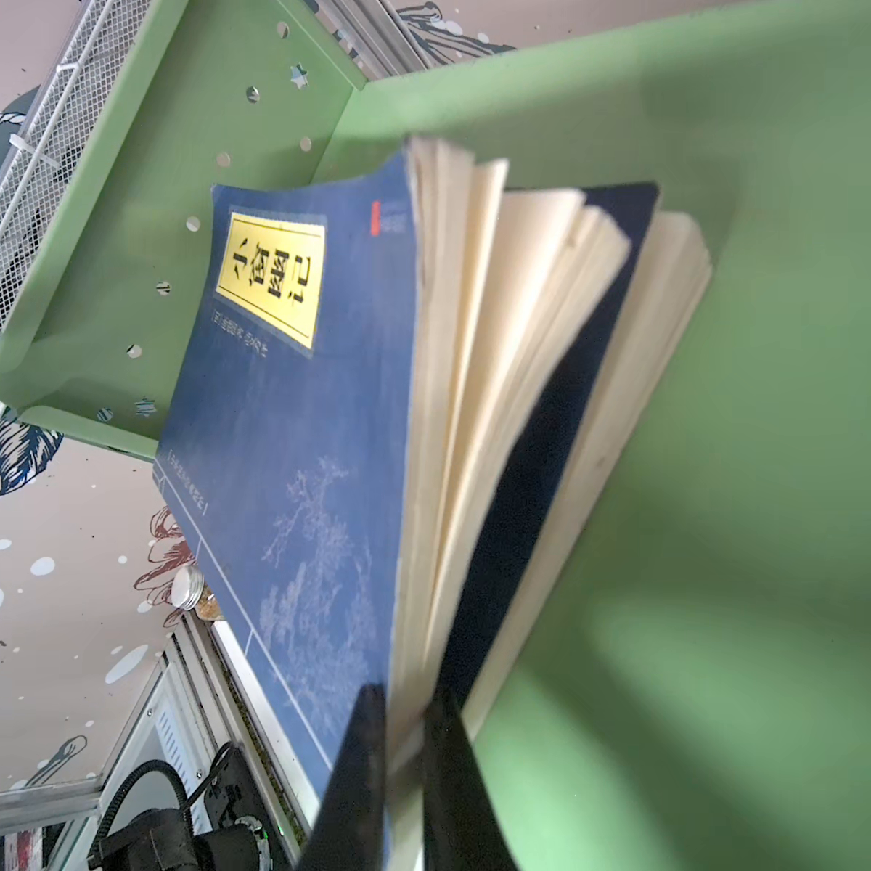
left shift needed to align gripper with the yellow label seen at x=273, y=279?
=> yes
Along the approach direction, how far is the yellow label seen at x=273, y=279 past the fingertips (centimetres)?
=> 10.6cm
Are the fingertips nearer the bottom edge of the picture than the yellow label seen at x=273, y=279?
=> yes
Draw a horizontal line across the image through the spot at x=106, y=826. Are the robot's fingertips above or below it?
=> above
